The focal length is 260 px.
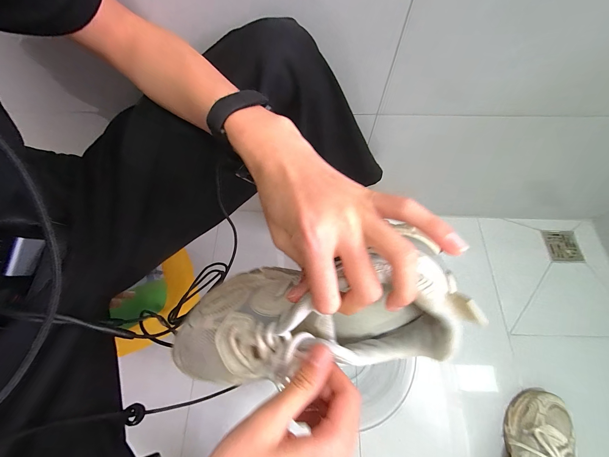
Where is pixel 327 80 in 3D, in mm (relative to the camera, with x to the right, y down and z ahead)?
(31, -198, 348)

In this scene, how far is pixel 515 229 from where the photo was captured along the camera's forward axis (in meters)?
0.82

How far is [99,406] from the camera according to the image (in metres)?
0.32

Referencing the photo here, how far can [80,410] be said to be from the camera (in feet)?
0.97

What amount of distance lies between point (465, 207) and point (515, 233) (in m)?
0.19

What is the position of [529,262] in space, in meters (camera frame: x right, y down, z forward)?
(0.683, 0.103, 0.788)

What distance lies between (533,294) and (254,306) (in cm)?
88.6

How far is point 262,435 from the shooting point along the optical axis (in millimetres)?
161

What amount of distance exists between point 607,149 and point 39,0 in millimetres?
1130

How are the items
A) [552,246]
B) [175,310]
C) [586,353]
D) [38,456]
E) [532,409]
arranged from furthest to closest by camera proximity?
[552,246]
[586,353]
[532,409]
[175,310]
[38,456]

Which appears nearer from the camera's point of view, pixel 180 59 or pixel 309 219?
pixel 309 219

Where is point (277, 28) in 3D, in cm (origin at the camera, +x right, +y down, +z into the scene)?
(-3.1, -23.4, 30.4)

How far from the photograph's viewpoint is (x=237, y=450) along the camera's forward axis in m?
0.16

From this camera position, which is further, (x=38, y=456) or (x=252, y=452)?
(x=38, y=456)

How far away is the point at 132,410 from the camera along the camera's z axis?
1.153 ft

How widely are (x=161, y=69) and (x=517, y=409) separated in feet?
3.07

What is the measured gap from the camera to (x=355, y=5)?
319mm

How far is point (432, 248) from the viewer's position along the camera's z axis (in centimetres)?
24.1

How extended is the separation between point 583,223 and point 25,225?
1332 millimetres

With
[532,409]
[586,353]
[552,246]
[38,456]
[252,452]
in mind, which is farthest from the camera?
[552,246]

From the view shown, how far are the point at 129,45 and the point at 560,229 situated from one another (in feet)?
3.79

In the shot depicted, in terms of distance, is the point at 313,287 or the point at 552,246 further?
the point at 552,246

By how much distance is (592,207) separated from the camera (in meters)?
0.81
